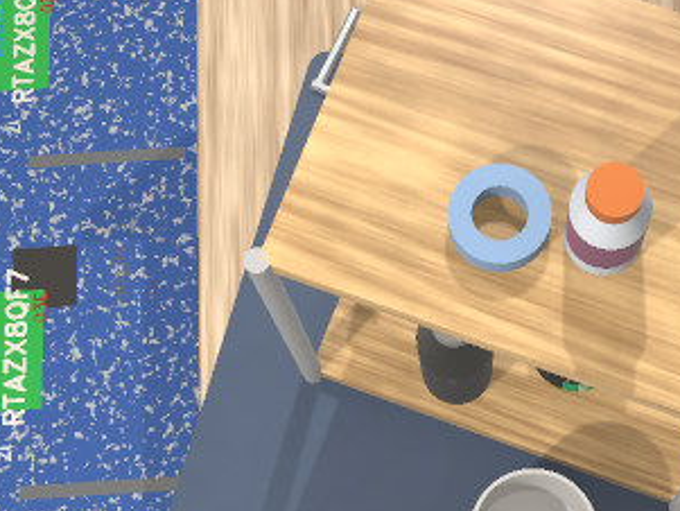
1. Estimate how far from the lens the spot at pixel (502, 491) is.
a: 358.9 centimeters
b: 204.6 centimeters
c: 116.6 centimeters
c: 116.6 centimeters
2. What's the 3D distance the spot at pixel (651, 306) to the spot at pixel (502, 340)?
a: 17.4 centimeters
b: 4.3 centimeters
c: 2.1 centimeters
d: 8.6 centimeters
d: 8.6 centimeters
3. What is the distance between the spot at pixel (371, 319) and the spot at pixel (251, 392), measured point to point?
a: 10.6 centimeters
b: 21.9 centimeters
a: 10.6 centimeters
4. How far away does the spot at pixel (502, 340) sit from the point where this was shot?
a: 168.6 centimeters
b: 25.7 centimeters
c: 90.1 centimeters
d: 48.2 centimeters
c: 90.1 centimeters
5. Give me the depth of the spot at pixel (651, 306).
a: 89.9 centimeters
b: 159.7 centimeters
a: 89.9 centimeters
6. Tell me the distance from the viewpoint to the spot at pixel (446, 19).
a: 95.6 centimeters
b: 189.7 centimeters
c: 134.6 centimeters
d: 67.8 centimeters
a: 95.6 centimeters
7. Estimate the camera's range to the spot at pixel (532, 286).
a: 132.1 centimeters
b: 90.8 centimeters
b: 90.8 centimeters
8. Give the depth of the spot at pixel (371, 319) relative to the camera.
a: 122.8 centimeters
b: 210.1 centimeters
a: 122.8 centimeters
